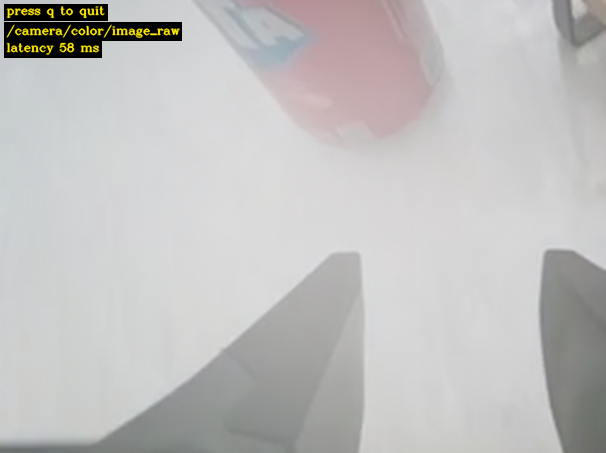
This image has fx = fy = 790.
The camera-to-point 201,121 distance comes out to thirty-four centimetres.
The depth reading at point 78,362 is thirty-two centimetres.
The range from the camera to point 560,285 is ten centimetres.
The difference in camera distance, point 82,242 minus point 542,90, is five centimetres.
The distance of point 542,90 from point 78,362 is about twenty-one centimetres.
